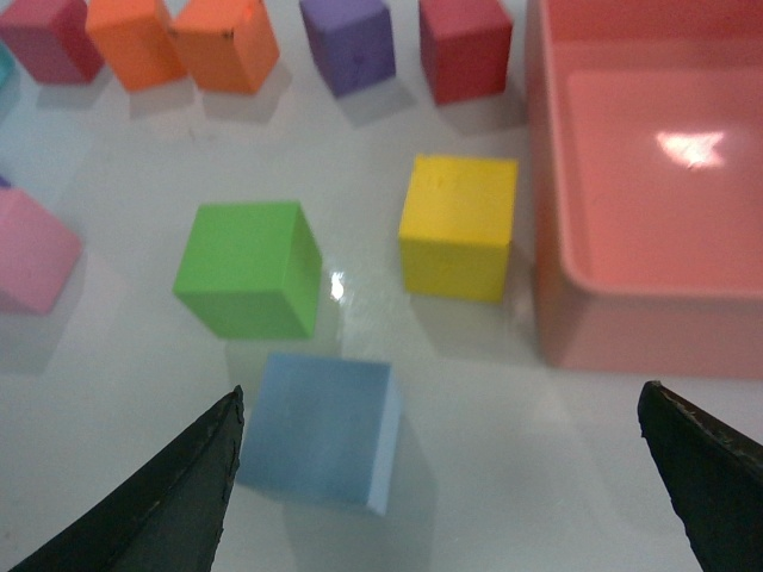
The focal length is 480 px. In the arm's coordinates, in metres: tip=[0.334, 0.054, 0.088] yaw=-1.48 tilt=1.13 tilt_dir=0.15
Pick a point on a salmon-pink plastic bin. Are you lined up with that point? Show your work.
Salmon-pink plastic bin: at (645, 88)
Going straight down, the gripper lands at: (434, 526)
Gap right in the image ≈ 0.187 m
Gap up in the image ≈ 0.315 m
Image right, in the arm's axes = (cos(yaw), sin(yaw)) = (cos(-1.48), sin(-1.48)) = (0.091, -0.996)
Image up, in the arm's axes = (-sin(yaw), cos(yaw)) = (0.996, 0.091)
Move = gap right × image right + gap up × image up = 0.187 × (0.091, -0.996) + 0.315 × (0.996, 0.091) = (0.331, -0.158) m
Target = tip + move = (0.334, 0.054) + (0.331, -0.158) = (0.665, -0.104) m
Distance to move = √(0.331² + (-0.158)²) = 0.367 m
Lined up (within 0.02 m)? 0.367 ≥ 0.02, so no
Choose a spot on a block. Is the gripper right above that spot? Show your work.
Block: at (457, 221)
Going straight down, the gripper lands at: (434, 526)
Gap right in the image ≈ 0.021 m
Gap up in the image ≈ 0.139 m
Image right, in the arm's axes = (cos(yaw), sin(yaw)) = (cos(-1.48), sin(-1.48)) = (0.091, -0.996)
Image up, in the arm's axes = (-sin(yaw), cos(yaw)) = (0.996, 0.091)
Move = gap right × image right + gap up × image up = 0.021 × (0.091, -0.996) + 0.139 × (0.996, 0.091) = (0.140, -0.008) m
Target = tip + move = (0.334, 0.054) + (0.140, -0.008) = (0.474, 0.046) m
Distance to move = √(0.140² + (-0.008)²) = 0.140 m
Lined up (within 0.02 m)? 0.140 ≥ 0.02, so no
